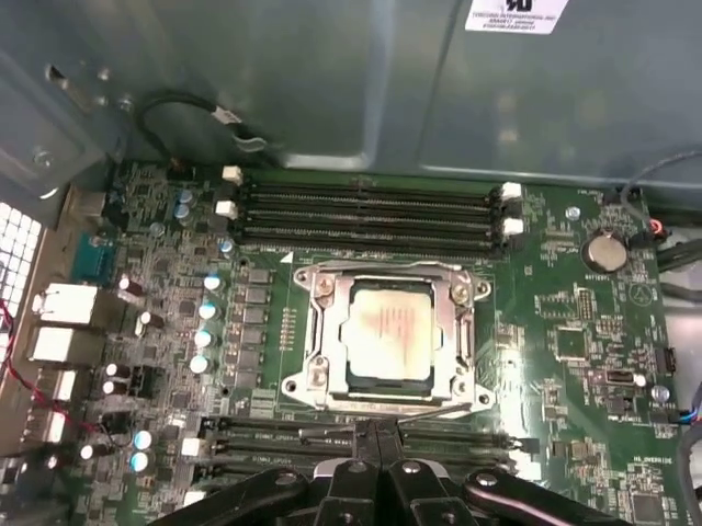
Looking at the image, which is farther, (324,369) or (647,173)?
(647,173)

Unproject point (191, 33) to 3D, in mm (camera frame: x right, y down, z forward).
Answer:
(-59, -88, 162)

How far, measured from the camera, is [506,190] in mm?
226

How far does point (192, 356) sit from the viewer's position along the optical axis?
21.6 centimetres

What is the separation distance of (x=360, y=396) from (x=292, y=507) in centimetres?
10.6

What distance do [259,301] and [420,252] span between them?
0.287 ft

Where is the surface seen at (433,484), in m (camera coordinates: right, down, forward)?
(0.020, 0.051, 0.102)

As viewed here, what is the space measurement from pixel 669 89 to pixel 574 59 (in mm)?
46

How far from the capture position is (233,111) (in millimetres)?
206

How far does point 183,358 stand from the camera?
21.6 cm

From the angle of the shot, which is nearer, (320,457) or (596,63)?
(596,63)

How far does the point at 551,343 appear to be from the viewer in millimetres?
220

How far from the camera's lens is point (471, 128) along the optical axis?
0.204m

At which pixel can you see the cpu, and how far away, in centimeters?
(385, 331), 21.2 centimeters

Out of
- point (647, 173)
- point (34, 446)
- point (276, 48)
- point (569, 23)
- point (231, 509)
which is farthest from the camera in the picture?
point (647, 173)

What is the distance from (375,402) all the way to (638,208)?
0.598 feet

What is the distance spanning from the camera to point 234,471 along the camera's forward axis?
7.78 inches

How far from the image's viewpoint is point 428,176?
0.809ft

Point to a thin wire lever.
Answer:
(433, 412)
